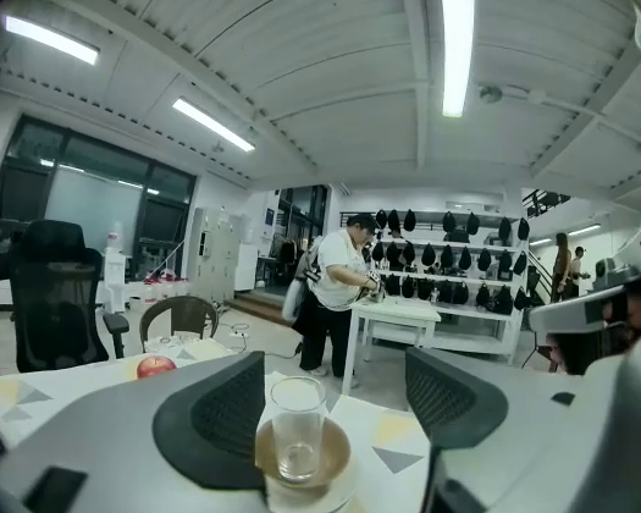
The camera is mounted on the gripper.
Estimate the depth separation of the point at (171, 257) relative to the point at (437, 326).
Approximately 0.74 m

Which is more close to camera, the point at (217, 202) or the point at (391, 126)?
The point at (391, 126)

Give me the range from the camera to the point at (346, 158).
Approximately 3.04 m

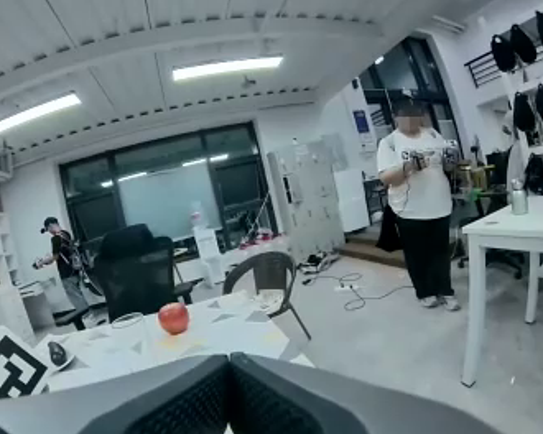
Which is more close to camera, the point at (262, 183) or the point at (260, 27)?
The point at (260, 27)

Give me the range from the camera to the point at (143, 237).
Approximately 1.35 m

